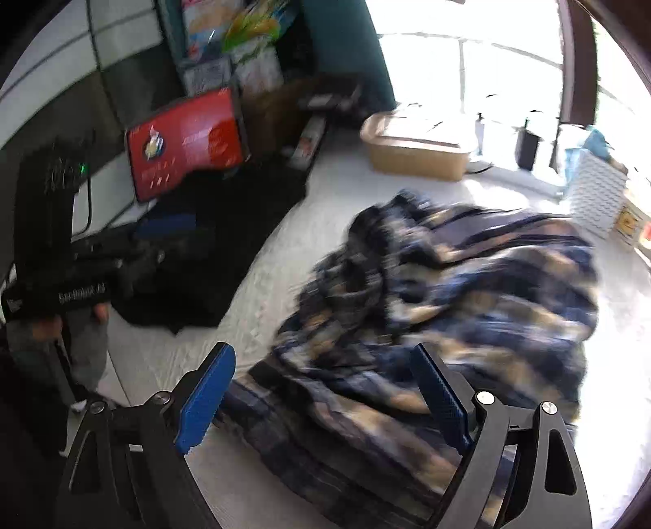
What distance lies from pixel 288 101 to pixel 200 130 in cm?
16.5

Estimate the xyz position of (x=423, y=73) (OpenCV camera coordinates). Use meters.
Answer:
(0.209, -0.427, 0.360)

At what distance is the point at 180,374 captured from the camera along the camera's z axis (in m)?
0.187

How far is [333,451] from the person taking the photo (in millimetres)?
112

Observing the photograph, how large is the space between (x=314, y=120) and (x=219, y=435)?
41.7 cm

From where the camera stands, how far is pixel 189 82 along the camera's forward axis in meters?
0.377

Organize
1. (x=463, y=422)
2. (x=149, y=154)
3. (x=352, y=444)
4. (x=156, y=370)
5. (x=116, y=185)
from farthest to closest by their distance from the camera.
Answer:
1. (x=116, y=185)
2. (x=149, y=154)
3. (x=156, y=370)
4. (x=352, y=444)
5. (x=463, y=422)

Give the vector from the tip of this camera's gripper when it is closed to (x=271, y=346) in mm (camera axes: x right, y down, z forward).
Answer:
(-43, 19, 66)

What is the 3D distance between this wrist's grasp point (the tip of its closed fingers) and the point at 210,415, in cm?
7.0

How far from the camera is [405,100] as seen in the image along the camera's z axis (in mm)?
364

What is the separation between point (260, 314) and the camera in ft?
0.712

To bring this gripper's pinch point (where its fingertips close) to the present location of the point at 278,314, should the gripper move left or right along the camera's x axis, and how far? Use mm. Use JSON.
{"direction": "left", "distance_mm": 40}

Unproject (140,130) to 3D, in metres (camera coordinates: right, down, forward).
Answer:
(-0.358, -0.289, 0.327)

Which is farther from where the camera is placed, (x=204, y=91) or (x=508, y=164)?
(x=204, y=91)

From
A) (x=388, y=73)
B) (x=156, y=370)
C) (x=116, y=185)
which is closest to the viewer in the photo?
(x=156, y=370)

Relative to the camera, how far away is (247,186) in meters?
0.321

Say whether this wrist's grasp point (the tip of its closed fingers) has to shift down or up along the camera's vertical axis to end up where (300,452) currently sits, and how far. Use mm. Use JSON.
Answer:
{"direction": "down", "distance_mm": 63}

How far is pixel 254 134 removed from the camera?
14.74 inches

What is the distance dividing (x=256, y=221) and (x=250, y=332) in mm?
129

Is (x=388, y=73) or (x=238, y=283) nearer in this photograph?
(x=238, y=283)

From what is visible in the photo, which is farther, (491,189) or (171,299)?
(491,189)

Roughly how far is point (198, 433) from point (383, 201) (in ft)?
0.976

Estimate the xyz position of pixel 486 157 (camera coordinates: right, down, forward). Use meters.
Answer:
(0.262, -0.194, 0.303)

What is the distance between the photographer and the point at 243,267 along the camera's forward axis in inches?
9.39

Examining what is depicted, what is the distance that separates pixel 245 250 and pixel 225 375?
171 mm

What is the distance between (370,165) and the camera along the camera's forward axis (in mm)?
348

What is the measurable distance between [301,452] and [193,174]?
0.427m
